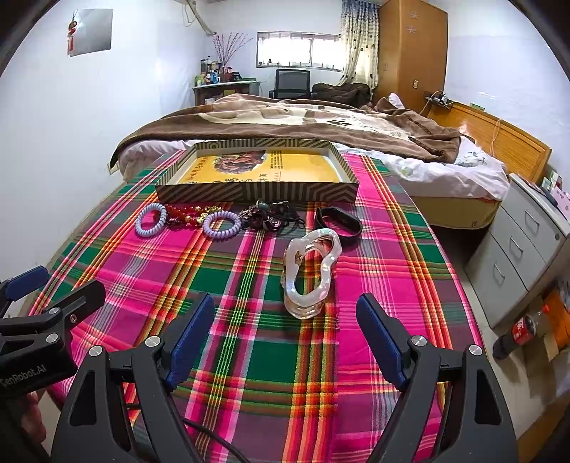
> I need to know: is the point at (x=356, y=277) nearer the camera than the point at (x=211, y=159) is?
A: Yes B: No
A
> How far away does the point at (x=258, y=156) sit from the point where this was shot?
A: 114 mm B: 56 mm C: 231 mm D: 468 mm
D
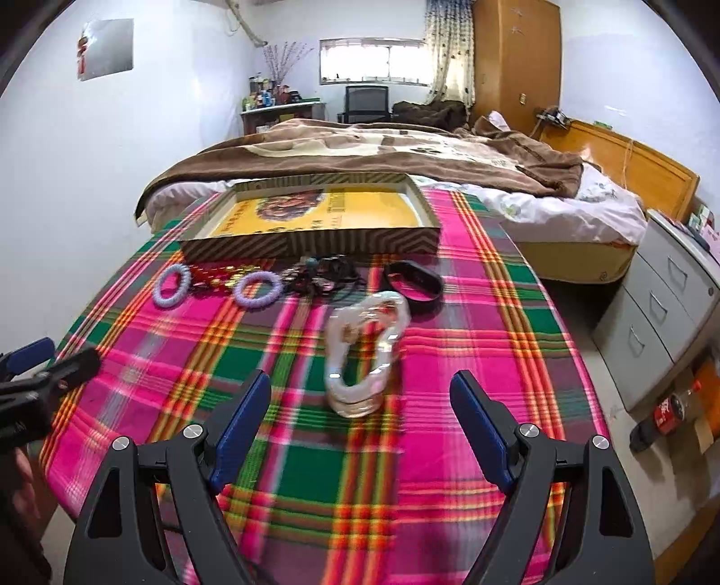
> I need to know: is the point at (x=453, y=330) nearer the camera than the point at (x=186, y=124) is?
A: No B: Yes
B
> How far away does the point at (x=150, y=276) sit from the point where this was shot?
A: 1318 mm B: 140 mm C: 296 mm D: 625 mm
C
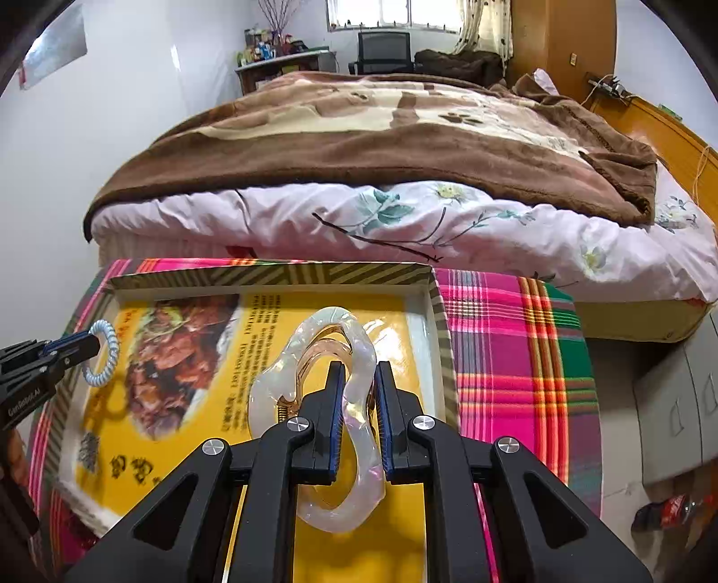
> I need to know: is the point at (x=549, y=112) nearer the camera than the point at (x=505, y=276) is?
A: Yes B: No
B
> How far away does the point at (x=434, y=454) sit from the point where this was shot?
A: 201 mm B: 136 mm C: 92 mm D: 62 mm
D
